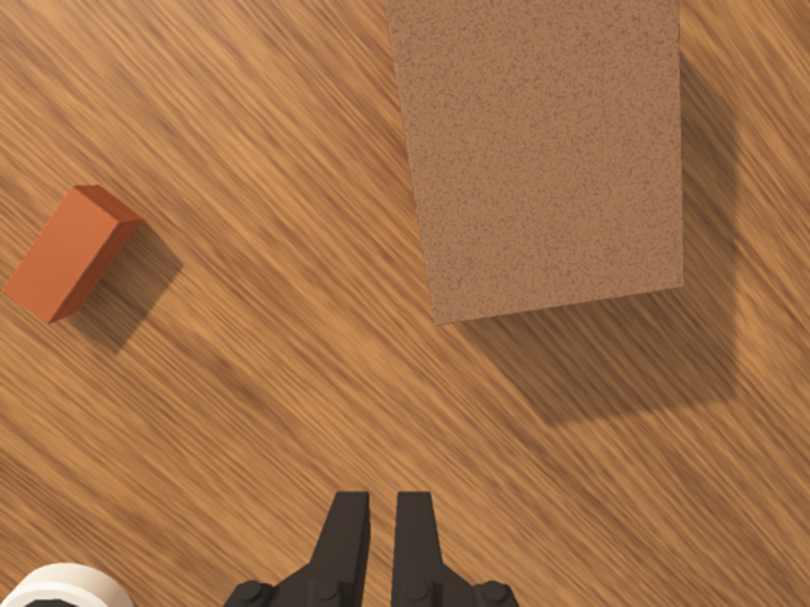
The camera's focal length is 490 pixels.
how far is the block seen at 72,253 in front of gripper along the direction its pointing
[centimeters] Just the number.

15.4

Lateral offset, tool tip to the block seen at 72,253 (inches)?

left 7.2

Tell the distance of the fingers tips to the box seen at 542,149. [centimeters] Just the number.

15.7

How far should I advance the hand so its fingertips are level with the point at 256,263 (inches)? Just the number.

7.2

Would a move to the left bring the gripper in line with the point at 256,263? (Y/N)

Y

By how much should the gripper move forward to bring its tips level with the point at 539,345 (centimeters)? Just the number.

18.5

